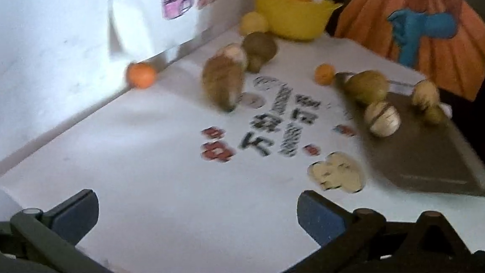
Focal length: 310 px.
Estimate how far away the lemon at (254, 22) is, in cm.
66.4
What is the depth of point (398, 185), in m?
0.279
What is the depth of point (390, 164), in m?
0.317
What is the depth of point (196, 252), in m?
0.206
